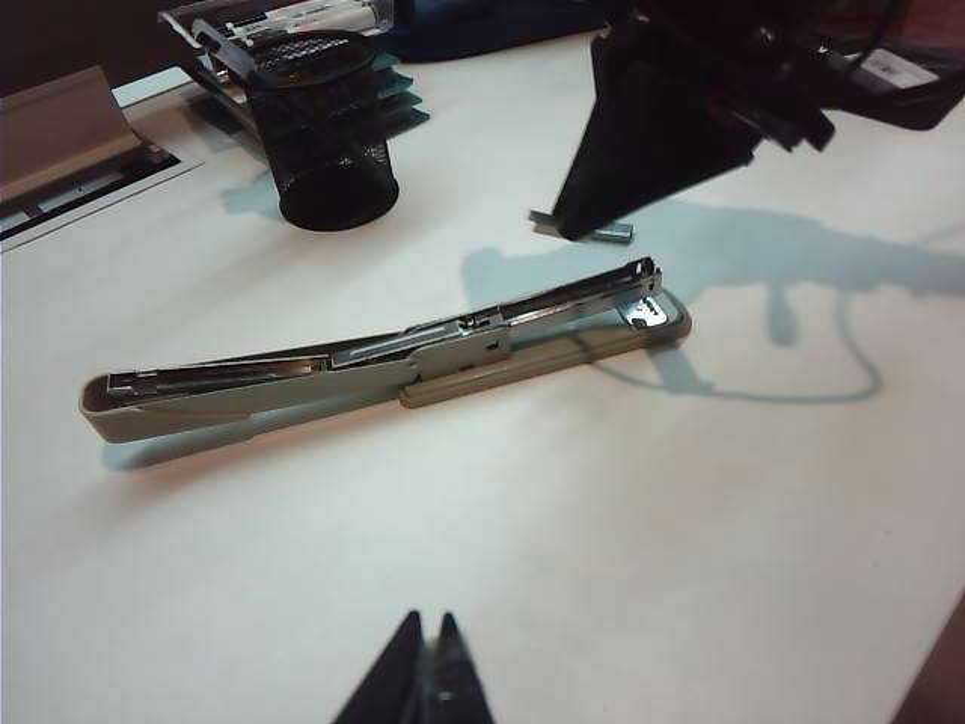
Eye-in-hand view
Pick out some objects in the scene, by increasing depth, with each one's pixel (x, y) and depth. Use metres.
beige stapler: [626, 308], 0.367 m
black mesh pen holder: [312, 98], 0.410 m

